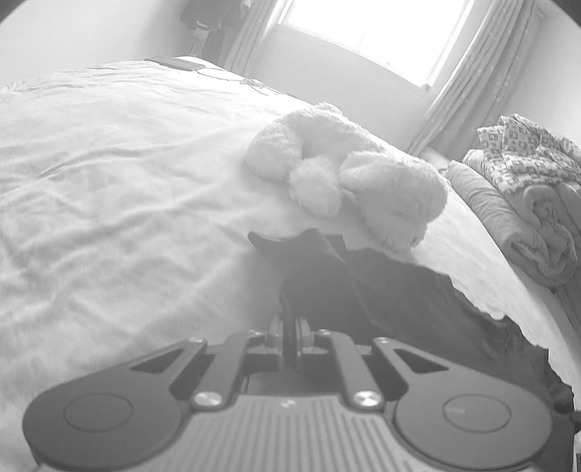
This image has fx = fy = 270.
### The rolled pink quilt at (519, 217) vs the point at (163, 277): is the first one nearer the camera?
No

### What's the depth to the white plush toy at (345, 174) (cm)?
About 30.1 cm

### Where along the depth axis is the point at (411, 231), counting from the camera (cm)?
About 32.8 cm

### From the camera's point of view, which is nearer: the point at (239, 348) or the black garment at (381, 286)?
The point at (239, 348)

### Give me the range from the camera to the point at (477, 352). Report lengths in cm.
About 23.5 cm

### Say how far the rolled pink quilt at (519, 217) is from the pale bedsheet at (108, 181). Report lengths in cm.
About 105.6 cm

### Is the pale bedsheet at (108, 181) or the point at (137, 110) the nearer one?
The pale bedsheet at (108, 181)

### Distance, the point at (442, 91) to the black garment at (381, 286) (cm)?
About 219.7 cm

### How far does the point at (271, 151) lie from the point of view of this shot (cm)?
About 32.6 cm

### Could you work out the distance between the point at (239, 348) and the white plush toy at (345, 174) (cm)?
About 25.9 cm

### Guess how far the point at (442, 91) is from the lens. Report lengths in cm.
About 159.2 cm

